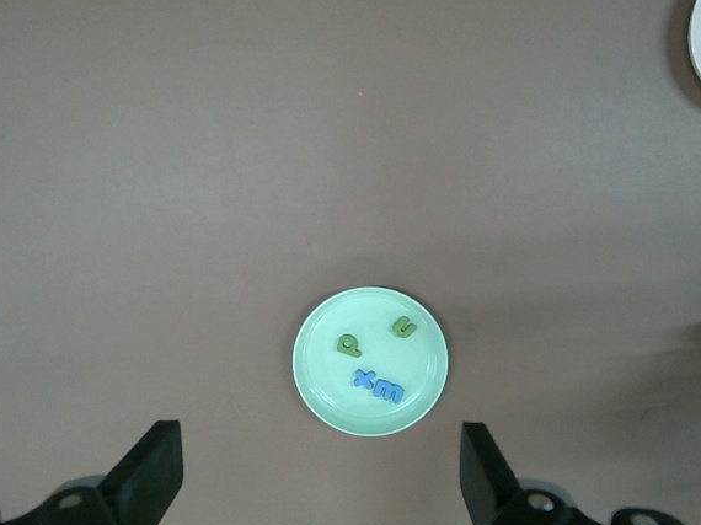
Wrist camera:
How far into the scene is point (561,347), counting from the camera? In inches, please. 24.8 inches.
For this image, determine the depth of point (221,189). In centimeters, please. 61.5 centimeters.
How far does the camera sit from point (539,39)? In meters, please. 0.587 meters.
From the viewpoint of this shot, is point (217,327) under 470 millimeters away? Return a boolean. False
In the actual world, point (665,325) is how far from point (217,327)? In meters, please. 0.596 meters.
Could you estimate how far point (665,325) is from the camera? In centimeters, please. 62.4 centimeters.
